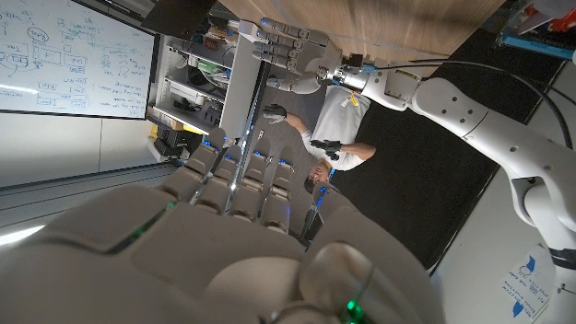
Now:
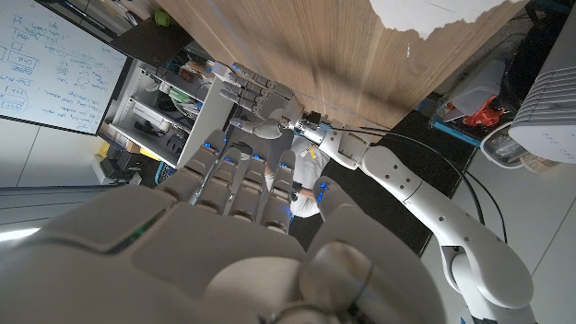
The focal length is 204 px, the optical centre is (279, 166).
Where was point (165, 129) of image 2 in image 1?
[201, 103]
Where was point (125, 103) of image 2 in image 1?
[162, 84]
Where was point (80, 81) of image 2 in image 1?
[122, 70]
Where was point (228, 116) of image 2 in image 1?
[256, 80]
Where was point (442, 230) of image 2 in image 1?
[514, 162]
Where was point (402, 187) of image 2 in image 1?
[462, 121]
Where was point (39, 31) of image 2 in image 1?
[79, 29]
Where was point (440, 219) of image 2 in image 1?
[512, 150]
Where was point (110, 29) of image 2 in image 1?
[135, 12]
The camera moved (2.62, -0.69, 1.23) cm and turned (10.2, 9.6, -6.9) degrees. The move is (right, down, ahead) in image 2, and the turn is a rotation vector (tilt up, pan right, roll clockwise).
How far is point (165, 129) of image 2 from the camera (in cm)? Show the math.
In image 1: (201, 103)
Lens distortion: small
Without the rotation = (201, 103) rotated by (-10.2, -9.6, 6.9) degrees = (170, 127)
Disparity in x = 170 − 165 = 5 px, too small to triangulate
Depth ≈ 199.1 cm
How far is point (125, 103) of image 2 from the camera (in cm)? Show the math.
In image 1: (162, 84)
Lens distortion: small, but non-square pixels can throw off triangulation
Depth ≈ 196.7 cm
